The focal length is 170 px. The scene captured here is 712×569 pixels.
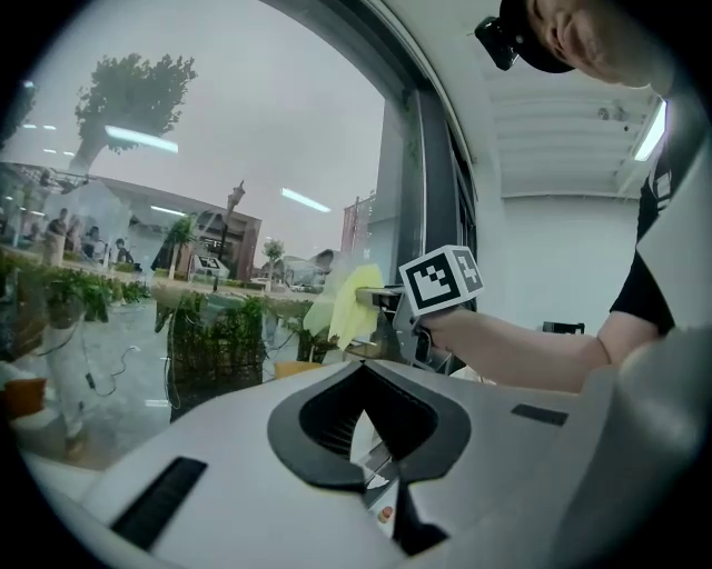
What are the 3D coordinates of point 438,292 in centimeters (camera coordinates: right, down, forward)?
(9.3, 1.5, 17.9)

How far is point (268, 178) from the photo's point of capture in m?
0.293

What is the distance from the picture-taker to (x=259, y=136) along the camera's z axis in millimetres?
260

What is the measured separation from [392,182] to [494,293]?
1148 millimetres

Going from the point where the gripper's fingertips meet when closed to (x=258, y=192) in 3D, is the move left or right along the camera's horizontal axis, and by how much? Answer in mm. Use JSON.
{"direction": "left", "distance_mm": 204}

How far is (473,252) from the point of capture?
116.1 centimetres

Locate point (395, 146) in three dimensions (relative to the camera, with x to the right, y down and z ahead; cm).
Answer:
(16.7, -58.6, 60.8)

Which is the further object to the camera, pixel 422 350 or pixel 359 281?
pixel 359 281

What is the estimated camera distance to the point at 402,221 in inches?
24.28

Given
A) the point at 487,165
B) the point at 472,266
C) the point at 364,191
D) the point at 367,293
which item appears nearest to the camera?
the point at 472,266

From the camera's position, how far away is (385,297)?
254 mm

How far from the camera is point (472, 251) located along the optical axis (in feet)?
3.796

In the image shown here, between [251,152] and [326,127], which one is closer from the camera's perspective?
[251,152]

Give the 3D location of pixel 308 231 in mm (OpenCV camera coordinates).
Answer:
(-112, -112, 371)

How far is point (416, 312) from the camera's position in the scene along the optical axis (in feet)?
0.633

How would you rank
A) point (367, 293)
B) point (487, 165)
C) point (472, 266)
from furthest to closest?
point (487, 165), point (367, 293), point (472, 266)

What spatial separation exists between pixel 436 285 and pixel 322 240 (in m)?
0.296

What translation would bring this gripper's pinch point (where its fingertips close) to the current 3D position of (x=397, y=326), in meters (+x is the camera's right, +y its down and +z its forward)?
(0.047, 0.010, 0.109)

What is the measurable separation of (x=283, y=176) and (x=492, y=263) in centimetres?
145.8

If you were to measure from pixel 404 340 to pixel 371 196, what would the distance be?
0.456 m

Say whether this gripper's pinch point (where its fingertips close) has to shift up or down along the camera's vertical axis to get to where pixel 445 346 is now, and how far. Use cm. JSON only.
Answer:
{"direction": "down", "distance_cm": 3.5}

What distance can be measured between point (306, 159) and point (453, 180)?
552mm

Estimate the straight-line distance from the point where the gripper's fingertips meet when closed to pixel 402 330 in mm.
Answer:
121

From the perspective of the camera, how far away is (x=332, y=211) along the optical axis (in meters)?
0.411

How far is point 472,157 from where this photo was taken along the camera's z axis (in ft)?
3.826

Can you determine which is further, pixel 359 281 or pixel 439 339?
pixel 359 281

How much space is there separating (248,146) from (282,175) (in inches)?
3.73
